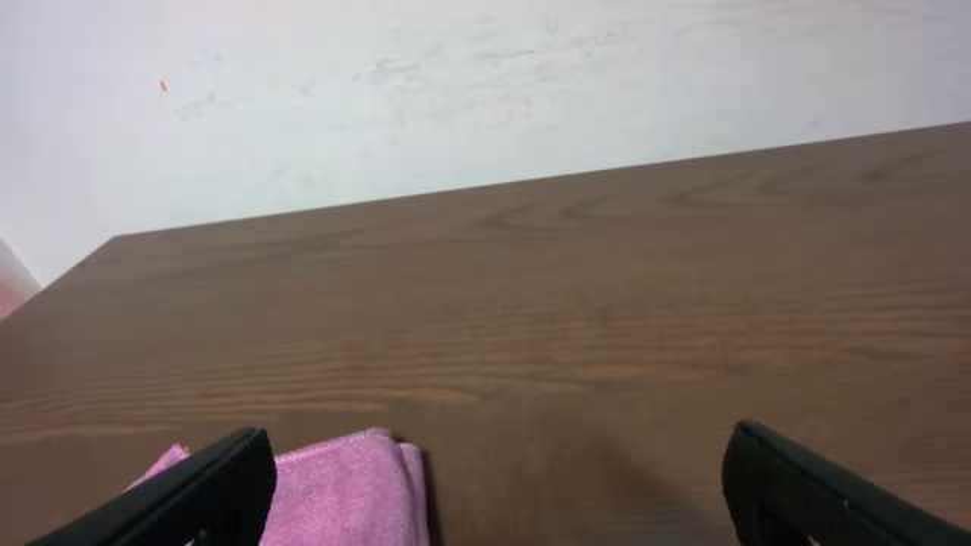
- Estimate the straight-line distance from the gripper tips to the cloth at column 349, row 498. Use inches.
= 7.2
